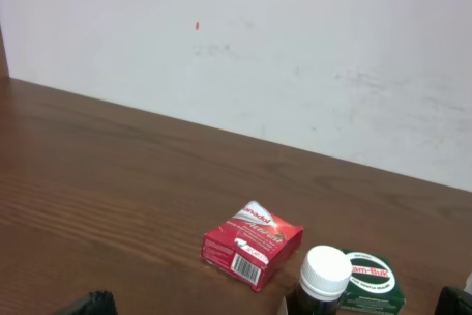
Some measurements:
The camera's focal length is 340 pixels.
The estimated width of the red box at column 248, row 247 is 7 cm.
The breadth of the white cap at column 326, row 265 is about 3 cm.
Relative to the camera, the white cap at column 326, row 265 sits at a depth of 20 cm.
